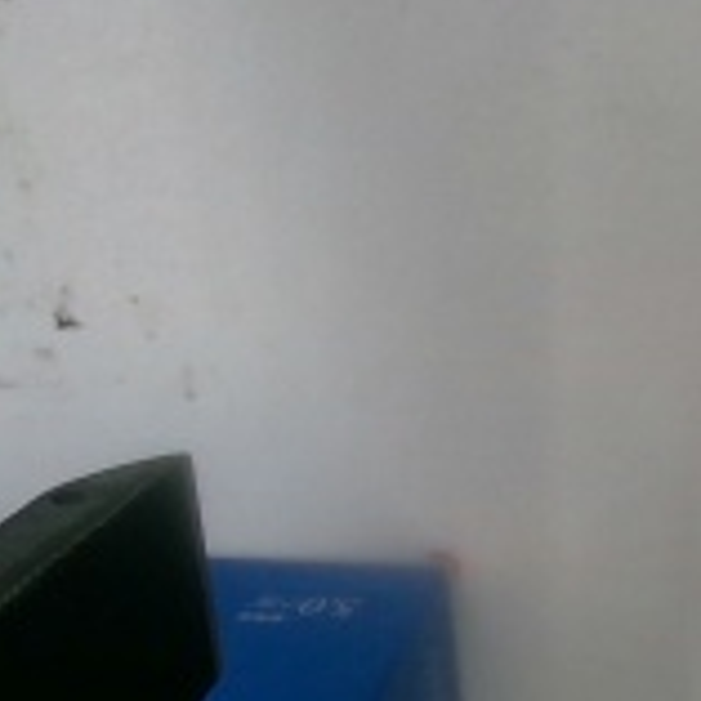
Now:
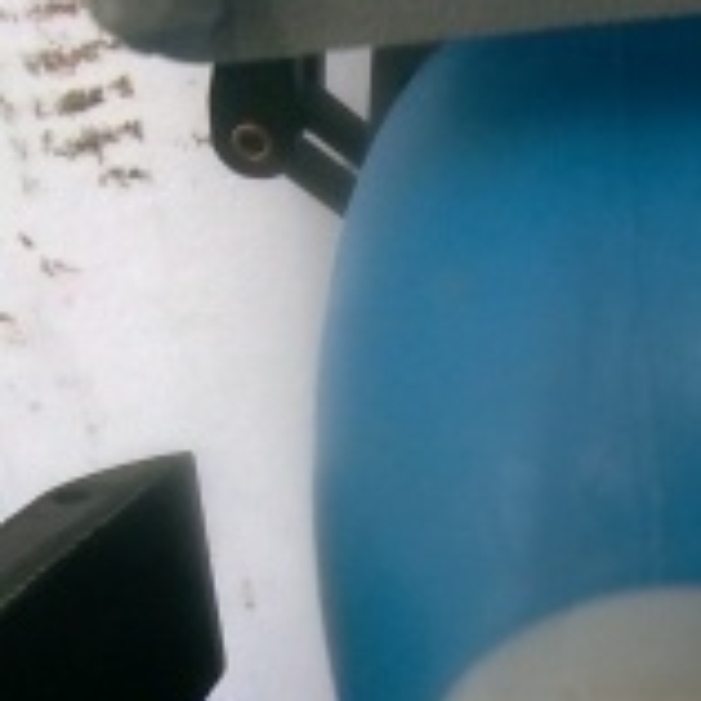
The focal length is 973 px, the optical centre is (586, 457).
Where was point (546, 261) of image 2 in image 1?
moved
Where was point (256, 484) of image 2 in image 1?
[199, 255]
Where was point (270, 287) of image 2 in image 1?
[217, 25]
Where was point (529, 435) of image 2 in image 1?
moved
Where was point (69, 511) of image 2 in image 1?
on the gripper
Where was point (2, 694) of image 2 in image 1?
on the gripper
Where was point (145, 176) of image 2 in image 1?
out of view
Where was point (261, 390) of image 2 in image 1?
[206, 146]
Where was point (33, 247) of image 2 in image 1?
out of view
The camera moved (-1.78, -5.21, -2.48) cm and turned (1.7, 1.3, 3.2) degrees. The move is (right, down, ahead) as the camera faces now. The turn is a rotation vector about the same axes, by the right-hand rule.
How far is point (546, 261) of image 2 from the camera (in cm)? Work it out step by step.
Match in image 1: it moved, so can't triangulate
Estimated depth ≈ 6.0 cm
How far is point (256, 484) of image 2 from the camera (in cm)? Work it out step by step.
Match in image 1: (199, 255)
Lens distortion: small
Corrected for the turn = (199, 255) rotated by (-1.7, -1.3, -3.2) degrees = (165, 306)
Parallax in y = 306 − 484 = -178 px
Pixels from centre = 306 − 457 = -151 px
Depth = (focal length × move down − pixels from centre × move ahead) / parallax = (973 × (-5.21) − (-151) × (-2.48)) / (-178) = (-5069.33 − 374.48) / (-178) = -5443.81 / (-178) = 30.6 cm
